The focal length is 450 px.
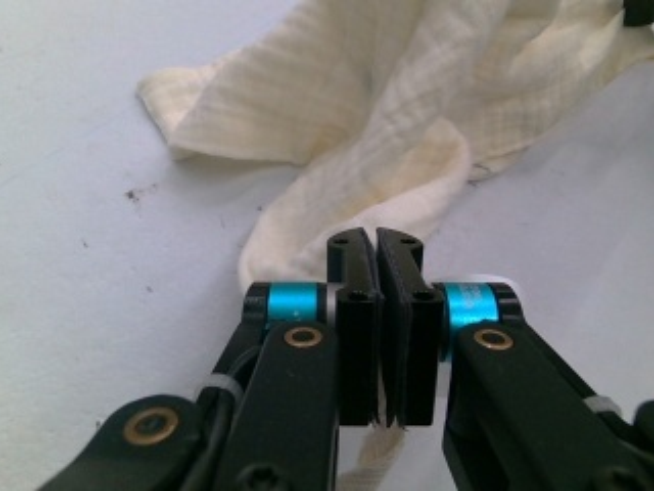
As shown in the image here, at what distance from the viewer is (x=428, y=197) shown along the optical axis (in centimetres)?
17.0

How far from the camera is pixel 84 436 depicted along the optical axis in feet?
0.443

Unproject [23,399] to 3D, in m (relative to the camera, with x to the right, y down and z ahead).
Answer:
(-0.095, 0.048, 0.137)

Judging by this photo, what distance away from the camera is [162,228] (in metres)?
0.176

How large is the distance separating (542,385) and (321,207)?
0.122 metres

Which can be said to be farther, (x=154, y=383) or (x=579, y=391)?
(x=154, y=383)

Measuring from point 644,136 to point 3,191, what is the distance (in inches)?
12.83

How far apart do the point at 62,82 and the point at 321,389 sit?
21.4 centimetres

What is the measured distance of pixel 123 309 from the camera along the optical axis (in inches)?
6.17

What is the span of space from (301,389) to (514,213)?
0.583 ft

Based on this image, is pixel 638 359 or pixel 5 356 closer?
pixel 5 356

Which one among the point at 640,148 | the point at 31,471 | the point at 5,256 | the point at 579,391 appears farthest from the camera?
the point at 640,148

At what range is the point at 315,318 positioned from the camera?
0.276ft

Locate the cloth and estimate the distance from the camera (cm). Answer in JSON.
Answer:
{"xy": [375, 113], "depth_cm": 17.3}

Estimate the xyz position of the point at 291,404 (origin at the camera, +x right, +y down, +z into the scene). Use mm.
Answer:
(-5, 21, 58)

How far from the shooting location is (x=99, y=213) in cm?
17.5

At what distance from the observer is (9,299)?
0.152m

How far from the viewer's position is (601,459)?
0.049 m
